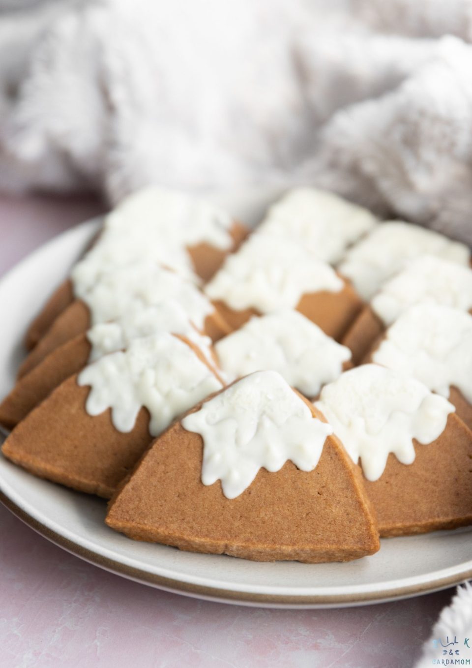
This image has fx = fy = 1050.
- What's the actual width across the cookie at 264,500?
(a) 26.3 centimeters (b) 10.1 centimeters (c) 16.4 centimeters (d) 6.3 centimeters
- (d) 6.3 centimeters
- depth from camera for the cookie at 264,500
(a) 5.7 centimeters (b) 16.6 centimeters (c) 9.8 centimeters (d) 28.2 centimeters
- (d) 28.2 centimeters
